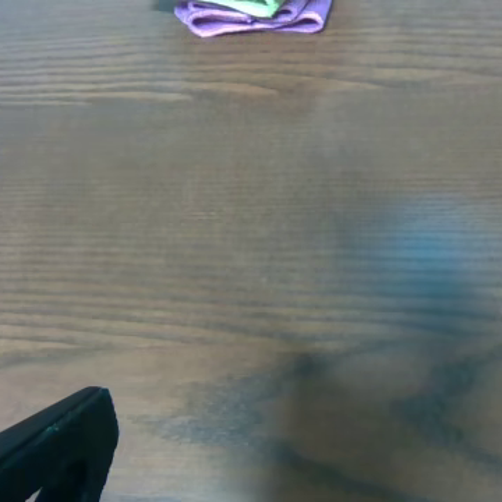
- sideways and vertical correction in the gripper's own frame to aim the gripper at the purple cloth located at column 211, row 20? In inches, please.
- 3.2in left, then 3.1in up
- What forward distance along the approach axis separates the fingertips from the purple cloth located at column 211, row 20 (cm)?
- About 31.3cm
